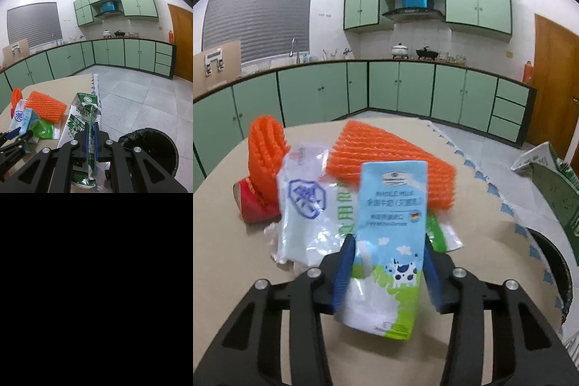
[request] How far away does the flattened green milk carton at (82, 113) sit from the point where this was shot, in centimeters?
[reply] 14 cm
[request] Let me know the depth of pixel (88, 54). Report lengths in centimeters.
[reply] 234 cm
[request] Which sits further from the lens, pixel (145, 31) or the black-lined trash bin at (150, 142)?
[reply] Pixel (145, 31)
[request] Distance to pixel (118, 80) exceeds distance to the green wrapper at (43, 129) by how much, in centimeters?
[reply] 142 cm
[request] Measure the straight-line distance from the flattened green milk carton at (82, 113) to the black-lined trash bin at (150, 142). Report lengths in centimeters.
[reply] 46 cm
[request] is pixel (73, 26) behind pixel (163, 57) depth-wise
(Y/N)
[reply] Y
